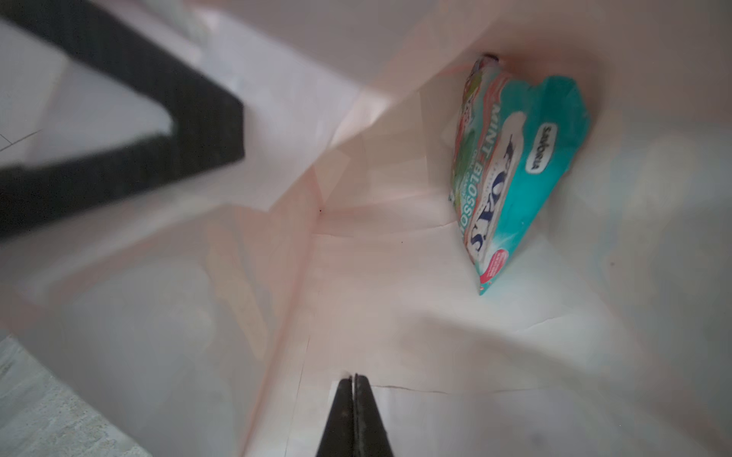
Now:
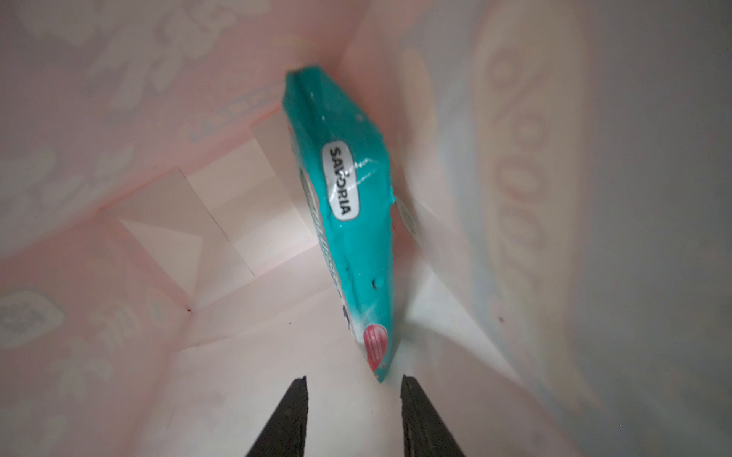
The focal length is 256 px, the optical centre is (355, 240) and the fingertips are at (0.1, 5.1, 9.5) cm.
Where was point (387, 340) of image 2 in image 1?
[502, 265]
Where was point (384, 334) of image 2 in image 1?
[504, 260]
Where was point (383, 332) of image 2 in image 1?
[505, 258]
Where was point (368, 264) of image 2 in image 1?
[527, 207]
